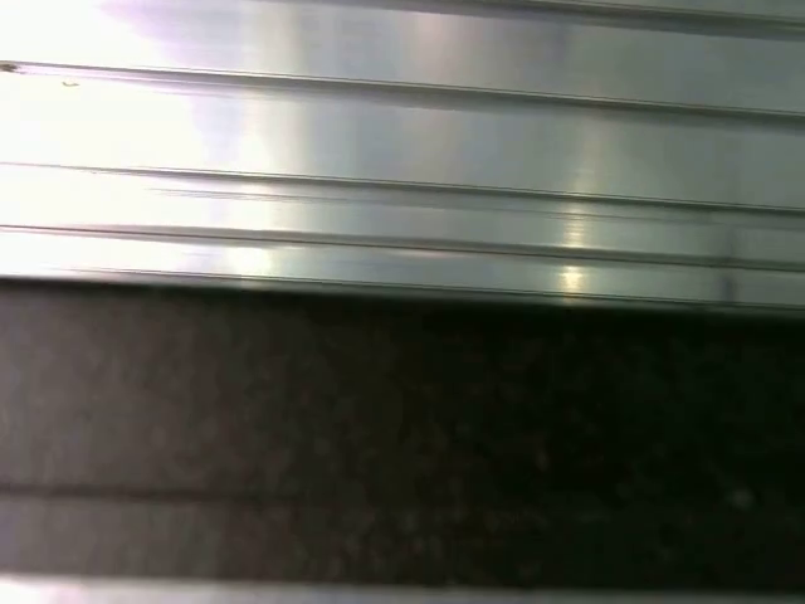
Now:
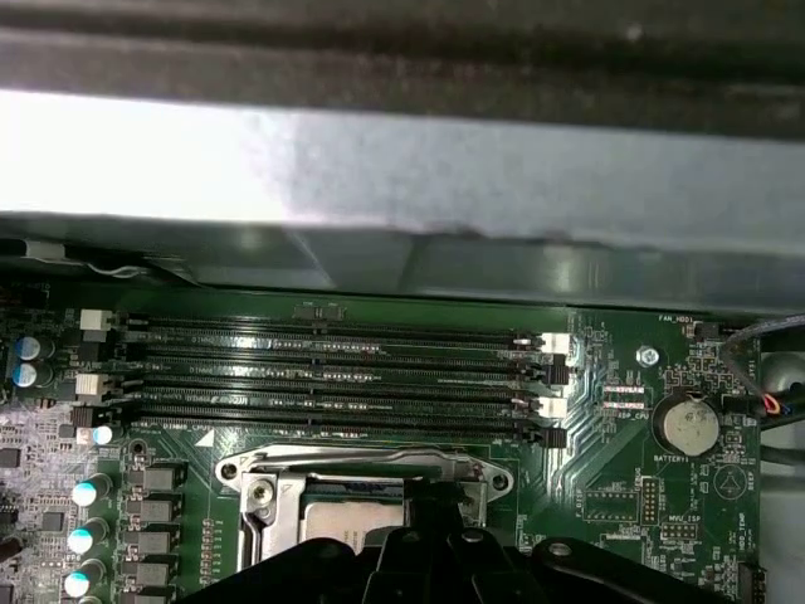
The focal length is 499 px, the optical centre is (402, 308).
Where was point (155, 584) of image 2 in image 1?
out of view
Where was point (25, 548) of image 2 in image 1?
out of view
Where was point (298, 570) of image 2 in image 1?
out of view
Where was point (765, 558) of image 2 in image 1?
out of view
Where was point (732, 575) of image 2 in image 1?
out of view
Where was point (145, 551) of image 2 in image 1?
out of view
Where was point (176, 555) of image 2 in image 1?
out of view
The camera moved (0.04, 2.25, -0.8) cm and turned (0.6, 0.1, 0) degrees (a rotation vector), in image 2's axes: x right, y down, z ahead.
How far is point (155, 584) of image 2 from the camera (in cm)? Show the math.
In image 1: out of view, so can't triangulate
Estimated depth ~ 16.1 cm
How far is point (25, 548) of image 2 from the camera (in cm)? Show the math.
In image 1: out of view, so can't triangulate
Estimated depth ~ 16.7 cm
